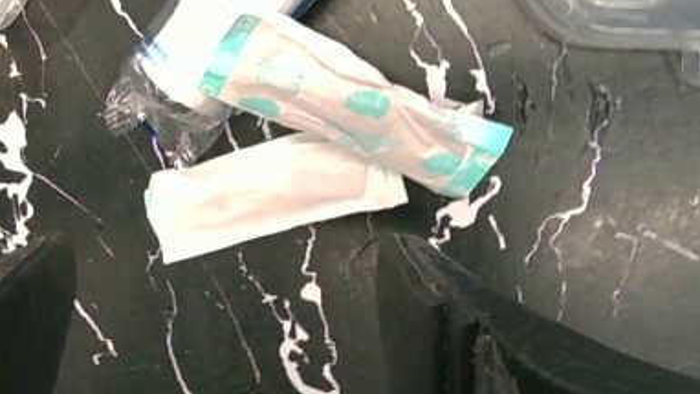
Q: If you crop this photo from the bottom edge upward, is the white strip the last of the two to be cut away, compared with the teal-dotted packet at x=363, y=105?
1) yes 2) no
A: 2)
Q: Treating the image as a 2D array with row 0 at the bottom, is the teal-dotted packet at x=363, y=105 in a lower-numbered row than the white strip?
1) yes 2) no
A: 2)
